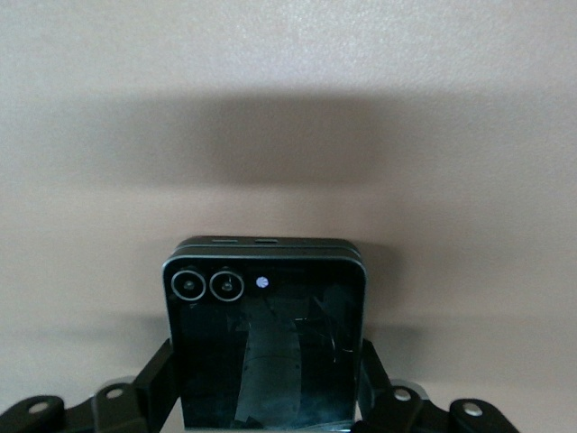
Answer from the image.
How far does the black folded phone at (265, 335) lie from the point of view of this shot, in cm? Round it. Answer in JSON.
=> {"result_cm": 13}
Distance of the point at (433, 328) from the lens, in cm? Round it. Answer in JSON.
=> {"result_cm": 14}
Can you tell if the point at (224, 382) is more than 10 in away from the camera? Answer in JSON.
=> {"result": false}
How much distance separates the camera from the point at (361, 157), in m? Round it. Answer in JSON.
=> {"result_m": 0.12}
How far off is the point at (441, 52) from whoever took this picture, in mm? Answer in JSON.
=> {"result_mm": 104}
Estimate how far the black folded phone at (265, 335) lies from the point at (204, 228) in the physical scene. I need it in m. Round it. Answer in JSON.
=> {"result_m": 0.05}
